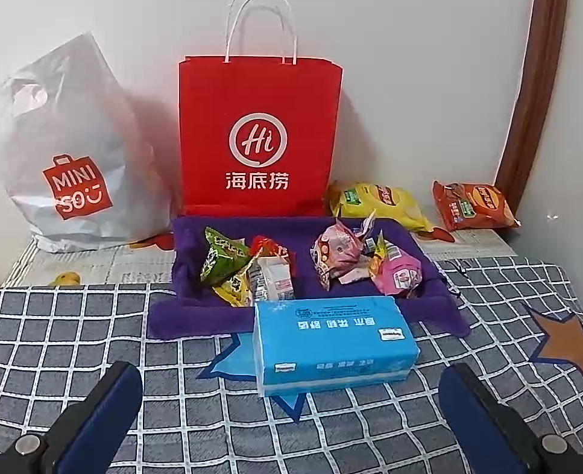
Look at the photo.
[request] Can you measure the spot at pixel column 71, row 465 to the spot at pixel column 348, row 129? (Unit: mm)
[reply] 675 mm
[request] Report the depth value at the spot at pixel column 549, row 161. (Unit: mm)
[reply] 652 mm
[request] Estimate how far from the lens the spot at pixel column 231, row 280 is. (Unit: mm)
[reply] 449 mm
[request] What distance is the spot at pixel column 348, row 129 from the camera at? (Unit: mm)
[reply] 667 mm
